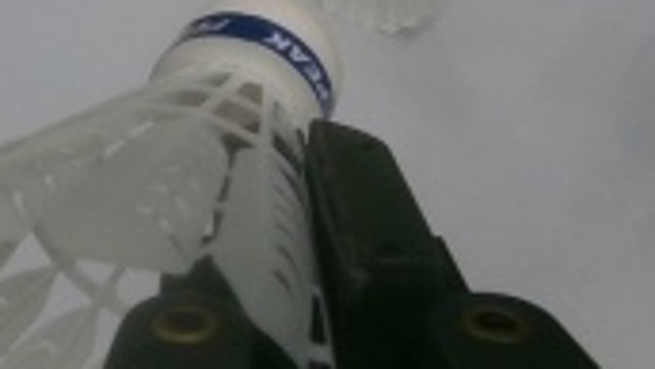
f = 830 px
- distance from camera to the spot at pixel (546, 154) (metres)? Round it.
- 0.45 metres
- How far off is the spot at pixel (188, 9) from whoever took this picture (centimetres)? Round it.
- 40 centimetres
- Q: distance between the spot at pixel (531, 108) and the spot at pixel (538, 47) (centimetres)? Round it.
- 4 centimetres
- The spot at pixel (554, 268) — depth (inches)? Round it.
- 17 inches
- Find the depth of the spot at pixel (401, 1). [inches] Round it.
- 17 inches
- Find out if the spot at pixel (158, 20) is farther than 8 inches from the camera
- yep
